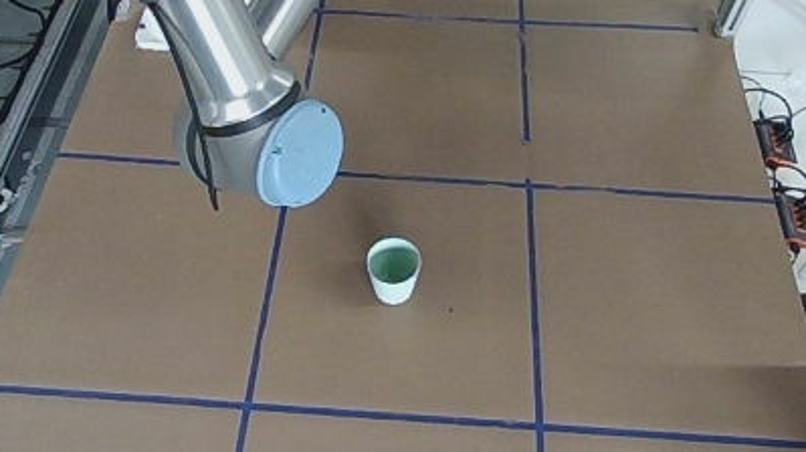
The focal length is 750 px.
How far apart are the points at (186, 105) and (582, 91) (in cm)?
76.9
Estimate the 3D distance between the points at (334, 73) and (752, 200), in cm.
75.3
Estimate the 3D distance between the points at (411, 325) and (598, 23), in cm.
75.0
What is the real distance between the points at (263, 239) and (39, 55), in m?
1.66
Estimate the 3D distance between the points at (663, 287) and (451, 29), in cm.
64.0
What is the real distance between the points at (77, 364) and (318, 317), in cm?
34.5
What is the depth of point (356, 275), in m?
1.14
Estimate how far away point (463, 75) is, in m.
1.38
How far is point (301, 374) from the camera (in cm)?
104.9
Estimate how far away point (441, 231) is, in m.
1.18
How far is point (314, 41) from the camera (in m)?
1.44
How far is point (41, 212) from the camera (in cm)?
120.6
